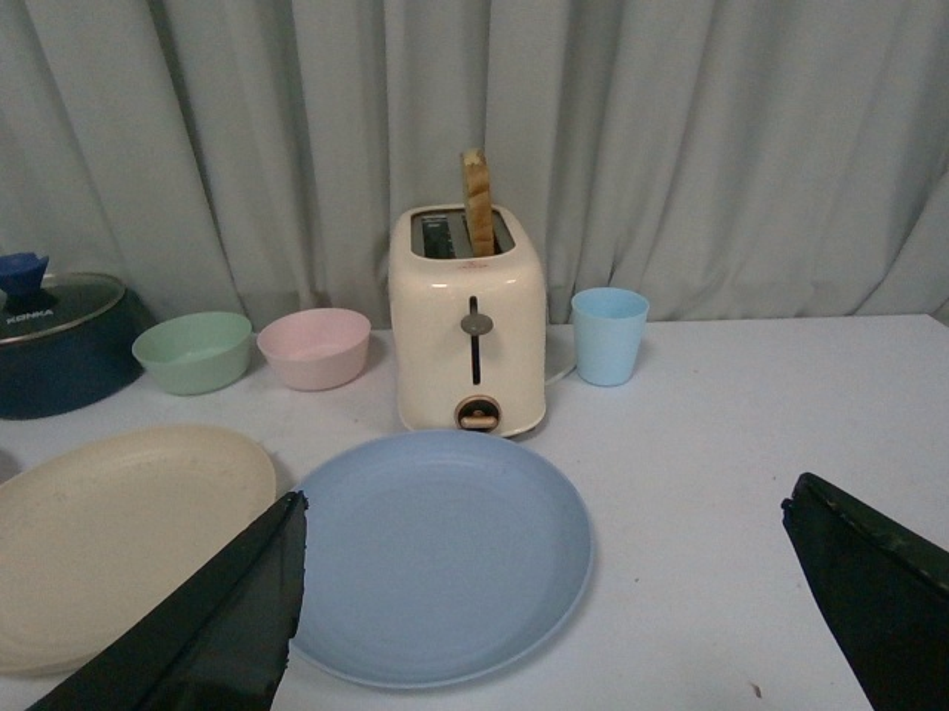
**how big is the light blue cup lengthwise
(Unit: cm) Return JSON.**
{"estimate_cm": 10.4}

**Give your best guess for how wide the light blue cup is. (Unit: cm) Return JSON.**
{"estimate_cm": 6.5}

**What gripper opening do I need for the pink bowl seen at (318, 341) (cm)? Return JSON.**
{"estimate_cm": 11.3}

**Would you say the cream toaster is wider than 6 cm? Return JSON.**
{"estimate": true}

